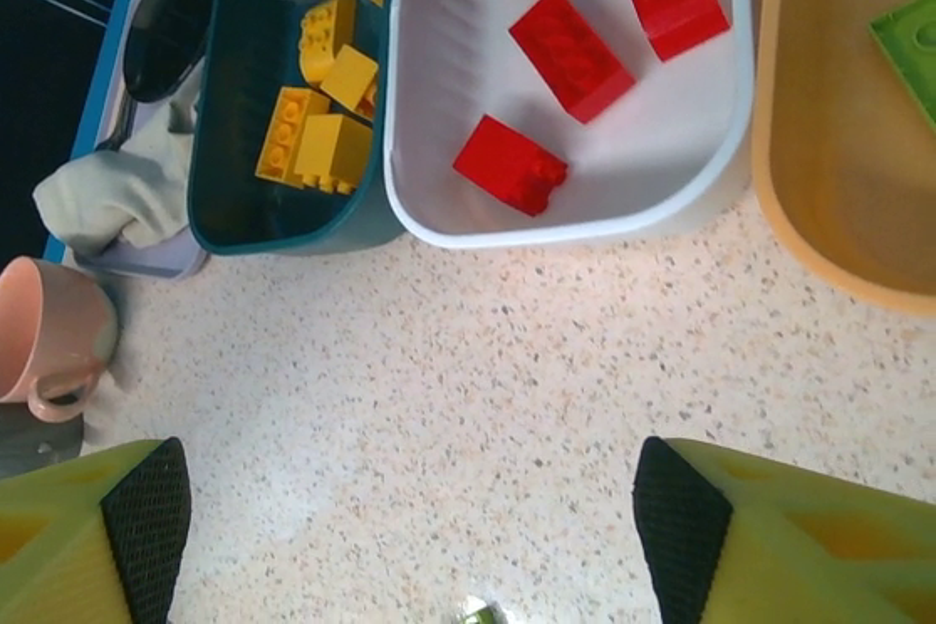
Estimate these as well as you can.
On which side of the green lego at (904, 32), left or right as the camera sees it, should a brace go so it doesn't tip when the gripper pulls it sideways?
Left.

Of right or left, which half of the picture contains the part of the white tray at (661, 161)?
Right.

